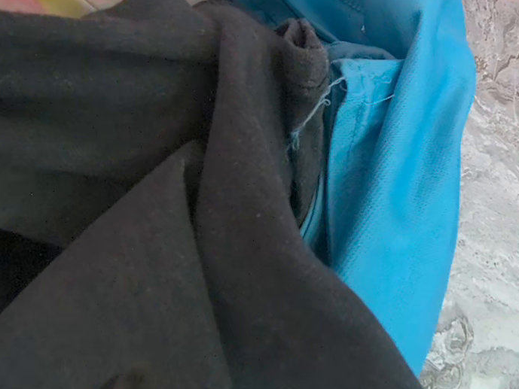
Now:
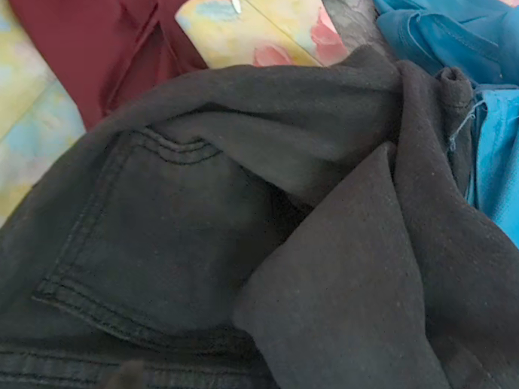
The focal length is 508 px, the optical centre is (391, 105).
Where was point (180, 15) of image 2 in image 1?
out of view
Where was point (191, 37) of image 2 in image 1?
out of view
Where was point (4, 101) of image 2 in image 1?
out of view
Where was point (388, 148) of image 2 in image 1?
[188, 160]
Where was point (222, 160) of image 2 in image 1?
out of view
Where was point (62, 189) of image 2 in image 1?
out of view
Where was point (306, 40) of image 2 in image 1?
out of view
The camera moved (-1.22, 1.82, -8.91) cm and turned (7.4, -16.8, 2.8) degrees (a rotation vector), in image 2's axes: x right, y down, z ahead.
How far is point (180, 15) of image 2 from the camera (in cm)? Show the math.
Same point in image 1: out of view, so can't triangulate
Depth by eye ≈ 28.8 cm
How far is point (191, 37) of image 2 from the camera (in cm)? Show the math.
Same point in image 1: out of view, so can't triangulate
Depth by eye ≈ 29.2 cm
